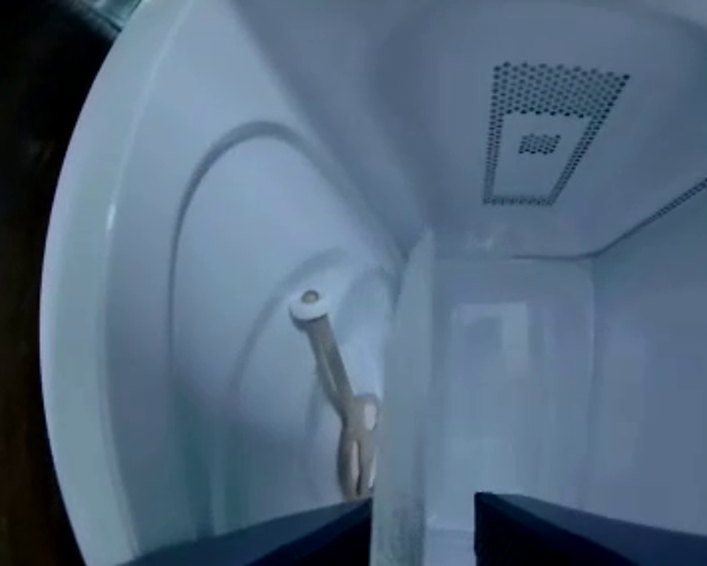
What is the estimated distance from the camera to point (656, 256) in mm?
163

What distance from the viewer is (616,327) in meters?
0.21

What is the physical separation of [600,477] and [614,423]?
0.194ft

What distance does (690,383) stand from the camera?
11.0 cm

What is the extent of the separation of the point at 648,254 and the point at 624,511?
220mm

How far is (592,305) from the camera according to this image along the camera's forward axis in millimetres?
249

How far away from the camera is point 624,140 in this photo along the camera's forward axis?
12.0 centimetres

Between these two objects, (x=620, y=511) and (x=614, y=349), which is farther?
(x=614, y=349)

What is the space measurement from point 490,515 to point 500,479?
0.25 metres

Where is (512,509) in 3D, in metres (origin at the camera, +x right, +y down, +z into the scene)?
(0.042, 0.062, 0.060)

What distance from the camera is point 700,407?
0.315 feet

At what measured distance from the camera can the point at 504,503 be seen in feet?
0.21

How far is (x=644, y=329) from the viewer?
16.8 centimetres

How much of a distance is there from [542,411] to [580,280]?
0.479ft

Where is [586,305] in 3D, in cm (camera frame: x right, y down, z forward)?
(23.6, 1.3, 25.1)

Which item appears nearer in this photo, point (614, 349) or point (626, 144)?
point (626, 144)
